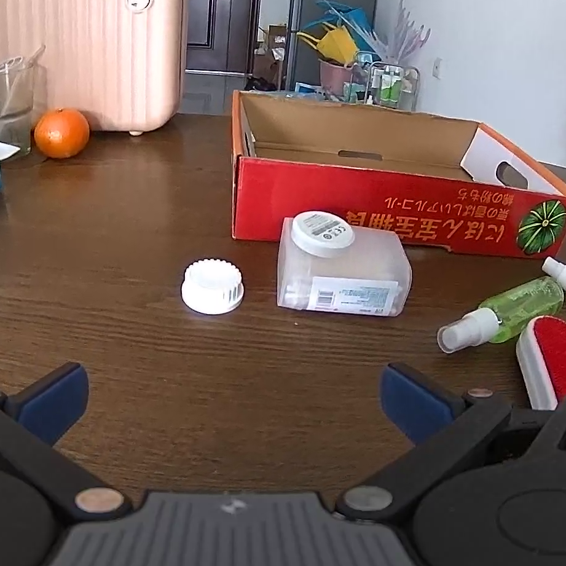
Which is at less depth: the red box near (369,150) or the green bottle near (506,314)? the green bottle
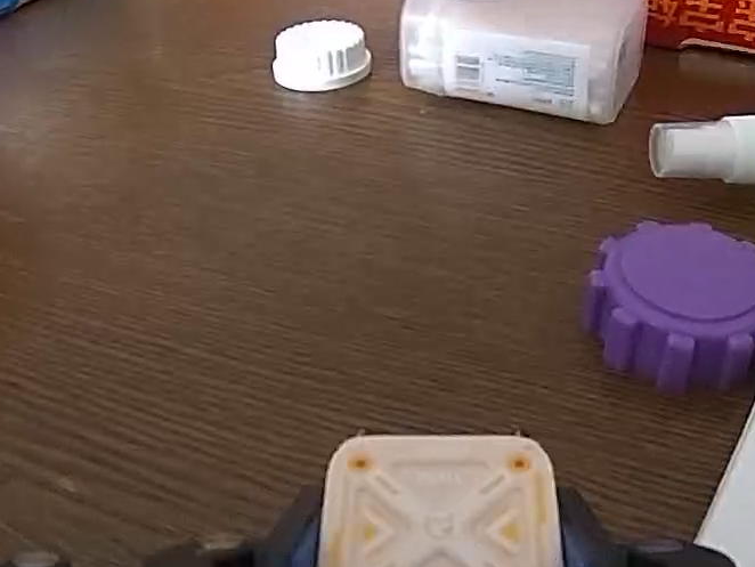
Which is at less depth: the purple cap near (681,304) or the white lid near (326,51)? the purple cap
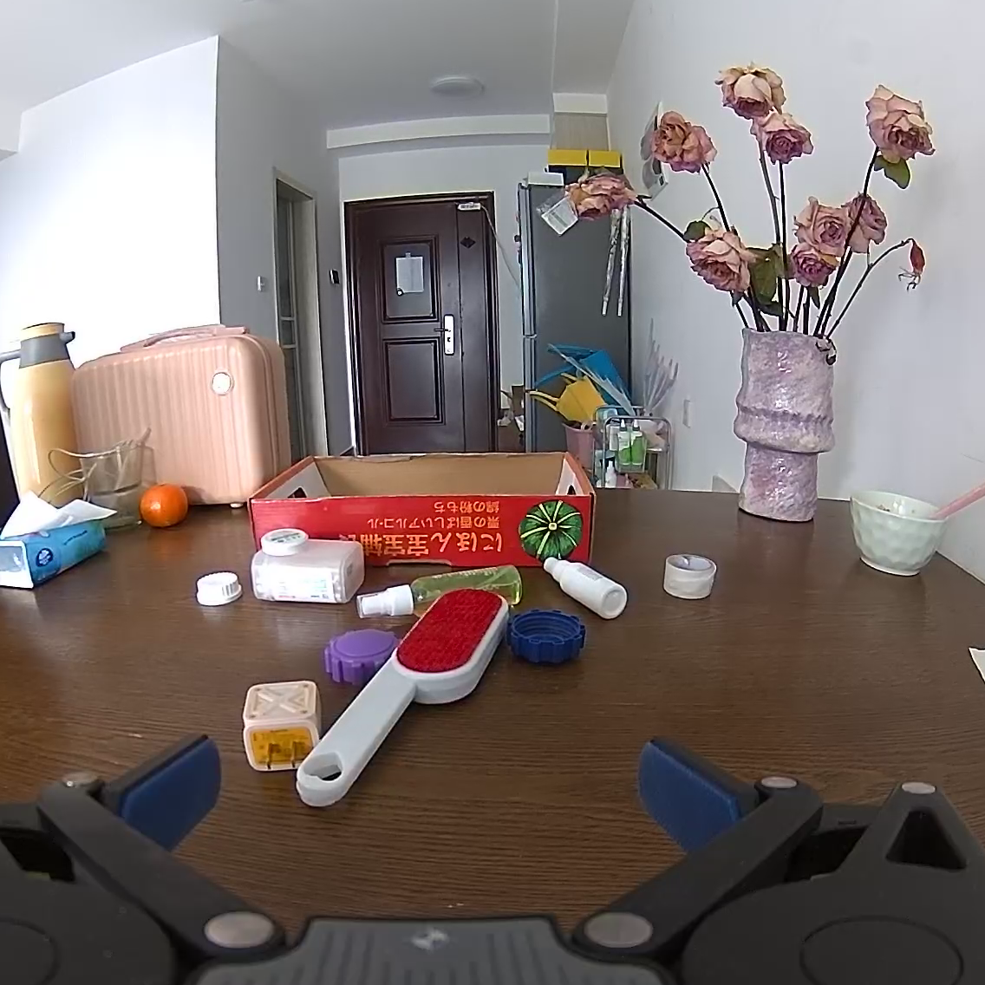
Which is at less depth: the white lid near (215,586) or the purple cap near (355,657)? the purple cap
